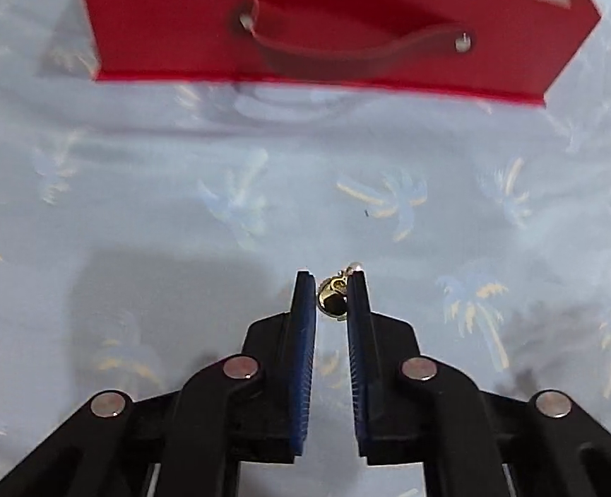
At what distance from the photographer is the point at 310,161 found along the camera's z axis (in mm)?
236

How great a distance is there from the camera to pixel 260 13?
7.46 inches

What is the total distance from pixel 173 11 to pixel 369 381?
8.33 inches

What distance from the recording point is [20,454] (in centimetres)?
15.3

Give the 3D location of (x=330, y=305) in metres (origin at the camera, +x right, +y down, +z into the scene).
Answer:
(0.008, 0.018, 0.137)

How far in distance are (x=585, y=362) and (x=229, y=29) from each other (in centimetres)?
27.9

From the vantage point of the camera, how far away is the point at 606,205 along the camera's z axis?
0.256 meters

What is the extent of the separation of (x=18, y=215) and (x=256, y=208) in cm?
13.2

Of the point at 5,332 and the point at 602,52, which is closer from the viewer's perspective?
the point at 5,332

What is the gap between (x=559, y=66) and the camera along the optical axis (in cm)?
25.2

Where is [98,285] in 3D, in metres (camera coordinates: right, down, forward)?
(-0.099, 0.021, 0.192)

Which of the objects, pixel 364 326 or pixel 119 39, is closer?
pixel 364 326

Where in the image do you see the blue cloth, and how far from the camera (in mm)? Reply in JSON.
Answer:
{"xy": [46, 207], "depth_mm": 202}

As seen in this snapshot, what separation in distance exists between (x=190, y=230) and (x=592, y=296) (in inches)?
9.25

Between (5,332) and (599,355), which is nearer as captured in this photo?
(5,332)

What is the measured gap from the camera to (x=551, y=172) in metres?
0.260

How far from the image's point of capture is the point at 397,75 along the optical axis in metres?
0.261

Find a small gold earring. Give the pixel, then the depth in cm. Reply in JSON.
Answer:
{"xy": [334, 297], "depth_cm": 13.6}

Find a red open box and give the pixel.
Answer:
(315, 44)

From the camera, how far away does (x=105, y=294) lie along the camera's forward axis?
0.627 ft
